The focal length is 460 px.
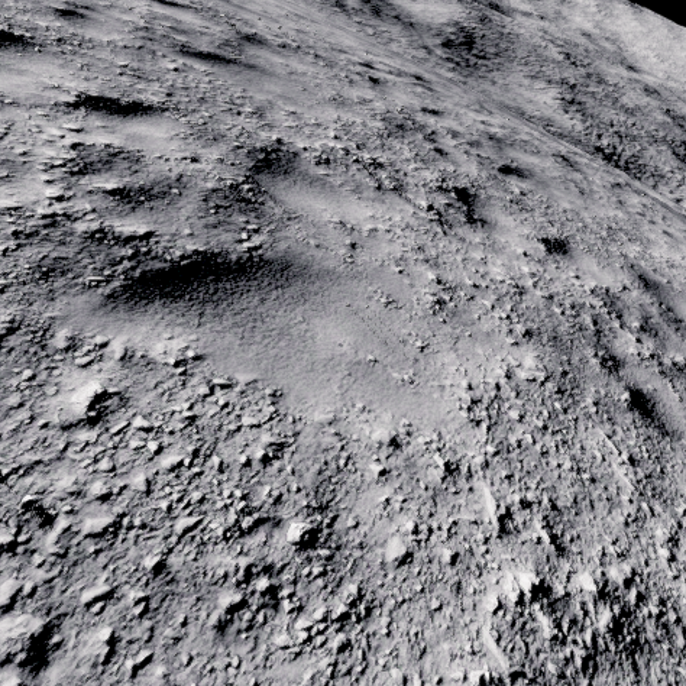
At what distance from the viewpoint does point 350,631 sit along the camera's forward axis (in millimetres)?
1292

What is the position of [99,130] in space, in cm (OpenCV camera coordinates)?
(-155, -133, 298)

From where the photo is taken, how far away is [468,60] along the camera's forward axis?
7112cm

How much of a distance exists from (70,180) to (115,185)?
22 centimetres

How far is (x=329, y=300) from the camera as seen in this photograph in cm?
257

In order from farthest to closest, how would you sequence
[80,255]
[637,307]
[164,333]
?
[637,307] > [80,255] > [164,333]

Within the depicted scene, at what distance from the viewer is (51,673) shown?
37.3 inches

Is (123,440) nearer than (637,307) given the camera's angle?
Yes

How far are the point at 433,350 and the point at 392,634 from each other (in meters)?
1.55

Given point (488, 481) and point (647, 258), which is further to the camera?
point (647, 258)

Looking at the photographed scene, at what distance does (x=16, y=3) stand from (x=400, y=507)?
528 cm

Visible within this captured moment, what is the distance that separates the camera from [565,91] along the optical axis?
8034cm

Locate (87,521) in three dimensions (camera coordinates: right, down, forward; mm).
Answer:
(-731, 511, 1226)

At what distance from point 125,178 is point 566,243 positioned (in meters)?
4.33

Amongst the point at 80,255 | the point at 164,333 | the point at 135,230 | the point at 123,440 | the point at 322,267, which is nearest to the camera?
the point at 123,440

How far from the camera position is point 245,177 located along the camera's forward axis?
127 inches

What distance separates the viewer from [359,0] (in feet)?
220

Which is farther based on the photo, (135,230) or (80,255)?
(135,230)

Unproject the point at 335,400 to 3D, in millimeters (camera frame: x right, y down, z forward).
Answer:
(-40, 256, 2002)

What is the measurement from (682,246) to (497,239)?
4603mm

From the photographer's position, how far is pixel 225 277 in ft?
7.71

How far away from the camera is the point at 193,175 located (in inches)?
119

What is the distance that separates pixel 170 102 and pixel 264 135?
2.55 ft
